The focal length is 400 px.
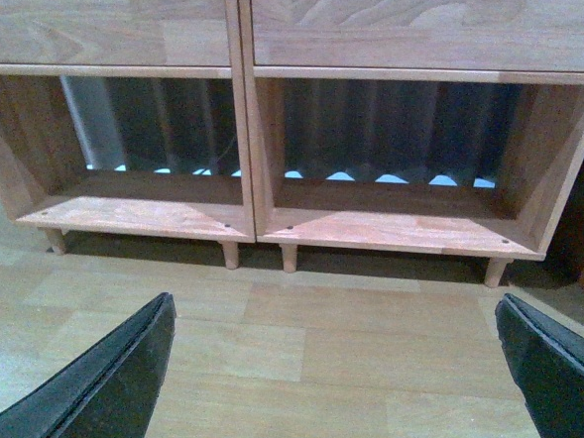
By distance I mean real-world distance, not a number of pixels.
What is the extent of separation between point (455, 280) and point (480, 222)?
14.6 centimetres

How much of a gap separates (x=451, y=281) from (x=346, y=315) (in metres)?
0.273

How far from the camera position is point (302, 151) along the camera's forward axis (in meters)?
1.040

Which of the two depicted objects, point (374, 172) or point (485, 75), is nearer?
point (485, 75)

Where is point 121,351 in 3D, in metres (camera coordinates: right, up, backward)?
(-0.034, -0.026, -0.078)

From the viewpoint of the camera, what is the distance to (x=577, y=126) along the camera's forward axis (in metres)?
0.644

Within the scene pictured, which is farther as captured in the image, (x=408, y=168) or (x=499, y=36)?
(x=408, y=168)

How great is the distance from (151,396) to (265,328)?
0.737m

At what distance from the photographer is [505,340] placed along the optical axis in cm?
9.6

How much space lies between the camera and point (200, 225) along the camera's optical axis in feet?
3.019

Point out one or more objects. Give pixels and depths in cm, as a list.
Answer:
- shelf (246, 127): 72.8 cm

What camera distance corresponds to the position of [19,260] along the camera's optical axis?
101.2 cm

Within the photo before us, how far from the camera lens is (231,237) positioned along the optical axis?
0.882 metres

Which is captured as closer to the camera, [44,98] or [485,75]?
[485,75]

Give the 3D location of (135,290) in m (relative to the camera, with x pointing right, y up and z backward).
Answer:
(-0.357, -0.164, -0.904)

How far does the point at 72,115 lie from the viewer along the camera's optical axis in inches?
42.09

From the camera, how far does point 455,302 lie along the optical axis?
2.794ft

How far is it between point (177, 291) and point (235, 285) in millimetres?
129
